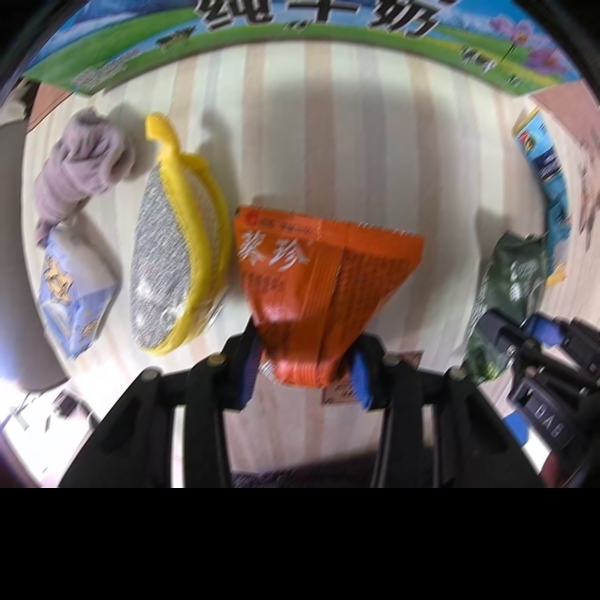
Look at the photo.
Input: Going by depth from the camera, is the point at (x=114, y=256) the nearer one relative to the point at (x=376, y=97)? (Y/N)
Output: N
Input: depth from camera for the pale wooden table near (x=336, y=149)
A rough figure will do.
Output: 96 mm
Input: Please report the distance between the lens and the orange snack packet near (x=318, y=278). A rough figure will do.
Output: 76 mm
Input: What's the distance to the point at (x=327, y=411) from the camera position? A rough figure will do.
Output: 140 mm
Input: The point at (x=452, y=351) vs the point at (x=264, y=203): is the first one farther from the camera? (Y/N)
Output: Y
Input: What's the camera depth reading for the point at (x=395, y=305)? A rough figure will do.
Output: 115 mm
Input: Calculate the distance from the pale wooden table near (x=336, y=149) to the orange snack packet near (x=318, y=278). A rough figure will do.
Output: 59 mm
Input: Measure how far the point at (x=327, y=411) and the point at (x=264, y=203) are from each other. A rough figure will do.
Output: 148 mm
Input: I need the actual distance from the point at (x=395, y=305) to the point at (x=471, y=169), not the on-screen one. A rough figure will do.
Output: 89 mm
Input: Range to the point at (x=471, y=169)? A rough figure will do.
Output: 96 mm
